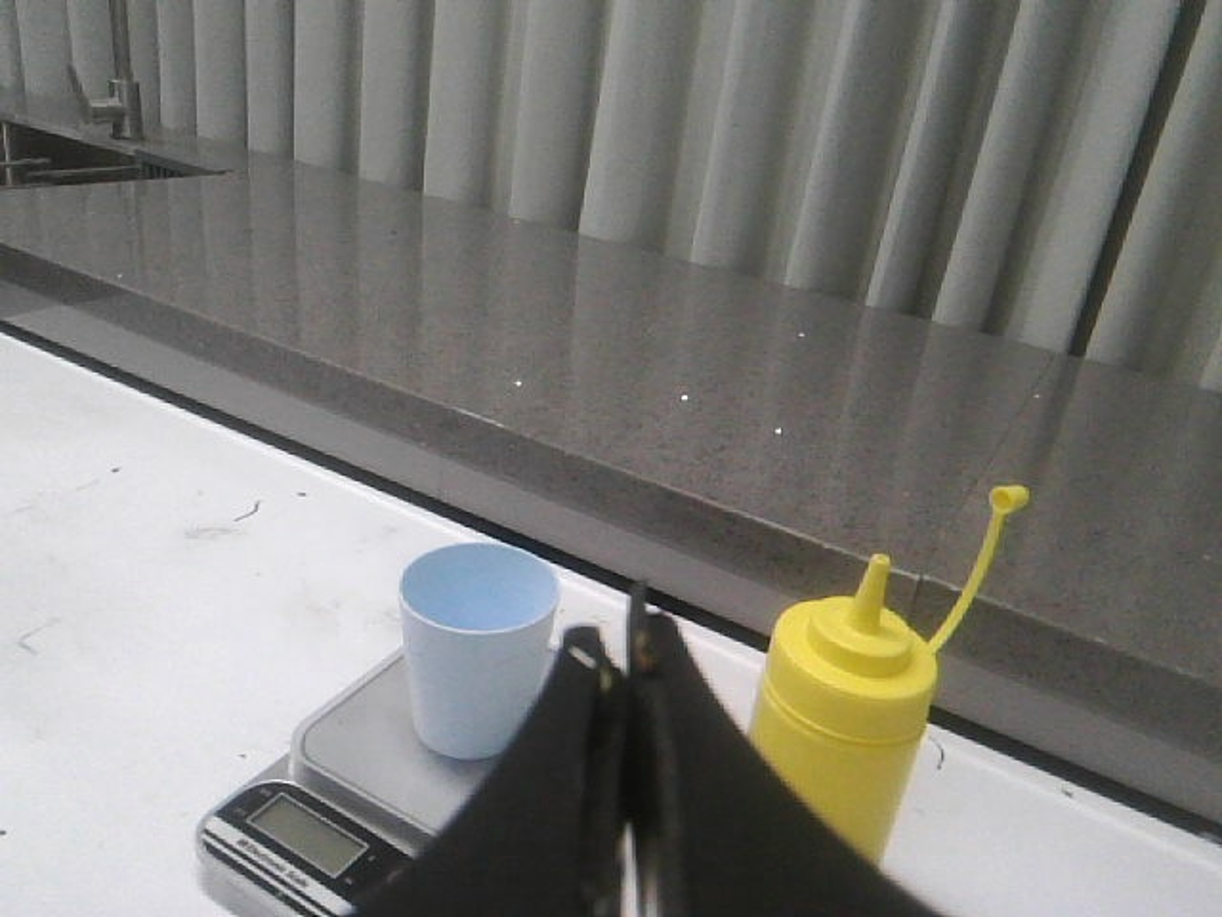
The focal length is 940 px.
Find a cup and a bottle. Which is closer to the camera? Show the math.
Cup: at (480, 648), depth ≈ 40.9 cm
Bottle: at (841, 734), depth ≈ 33.9 cm
Depths: 33.9 < 40.9
Closer: bottle
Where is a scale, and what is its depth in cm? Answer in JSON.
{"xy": [346, 751], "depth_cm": 44.9}
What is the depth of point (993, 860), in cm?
48.5
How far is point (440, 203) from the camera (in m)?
1.427
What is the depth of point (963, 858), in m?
0.484
